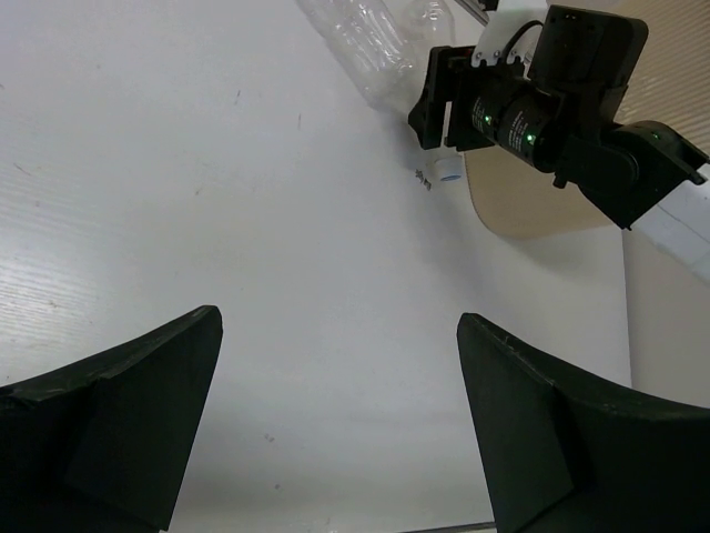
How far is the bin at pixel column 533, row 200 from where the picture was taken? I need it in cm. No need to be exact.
~52 centimeters
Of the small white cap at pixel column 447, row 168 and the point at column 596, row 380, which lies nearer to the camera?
the point at column 596, row 380
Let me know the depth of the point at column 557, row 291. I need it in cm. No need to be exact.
~67 centimeters
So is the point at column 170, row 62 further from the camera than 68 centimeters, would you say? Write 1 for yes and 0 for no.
0
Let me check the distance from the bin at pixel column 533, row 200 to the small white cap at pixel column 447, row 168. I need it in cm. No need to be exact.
~11 centimeters
